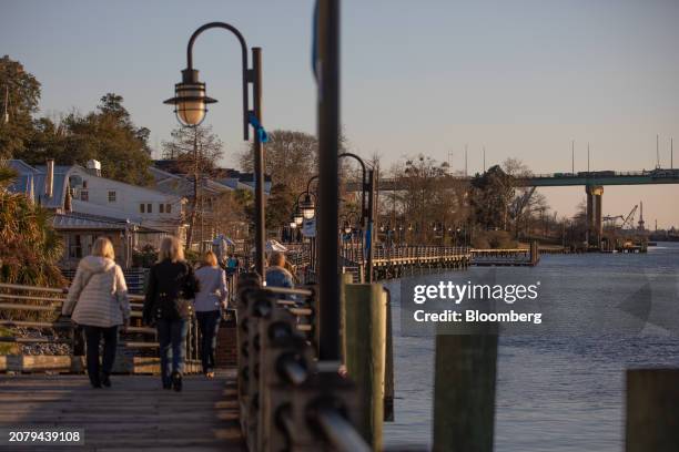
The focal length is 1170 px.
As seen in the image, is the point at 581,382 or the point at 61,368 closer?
the point at 61,368

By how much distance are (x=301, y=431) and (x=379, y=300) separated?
849 centimetres

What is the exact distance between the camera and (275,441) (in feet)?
18.1

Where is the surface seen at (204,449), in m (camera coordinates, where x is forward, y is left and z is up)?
(9.23, 1.06, -1.76)

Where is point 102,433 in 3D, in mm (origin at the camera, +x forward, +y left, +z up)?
(9805, 1981, -1740)

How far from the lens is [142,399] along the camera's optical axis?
1197cm

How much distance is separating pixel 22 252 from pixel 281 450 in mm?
23927

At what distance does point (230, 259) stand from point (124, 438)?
38927mm

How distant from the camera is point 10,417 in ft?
35.1

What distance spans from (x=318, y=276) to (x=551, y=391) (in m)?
23.0

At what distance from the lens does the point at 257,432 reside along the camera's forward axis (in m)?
7.82

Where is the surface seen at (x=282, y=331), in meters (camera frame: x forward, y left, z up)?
(7.02, 0.34, -0.63)

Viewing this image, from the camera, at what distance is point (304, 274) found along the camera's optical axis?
201 ft

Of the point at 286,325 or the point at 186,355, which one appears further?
the point at 186,355

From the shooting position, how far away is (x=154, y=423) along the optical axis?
34.1 ft

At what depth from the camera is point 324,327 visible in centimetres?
690

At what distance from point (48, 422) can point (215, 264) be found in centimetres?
493

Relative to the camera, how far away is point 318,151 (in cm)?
703

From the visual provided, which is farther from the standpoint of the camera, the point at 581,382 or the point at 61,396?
the point at 581,382

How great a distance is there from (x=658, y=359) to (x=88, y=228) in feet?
93.4

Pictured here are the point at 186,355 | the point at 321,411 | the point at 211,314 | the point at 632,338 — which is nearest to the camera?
the point at 321,411

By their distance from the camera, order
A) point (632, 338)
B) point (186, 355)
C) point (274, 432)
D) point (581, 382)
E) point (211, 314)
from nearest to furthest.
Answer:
point (274, 432) < point (211, 314) < point (186, 355) < point (581, 382) < point (632, 338)

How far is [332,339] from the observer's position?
22.4ft
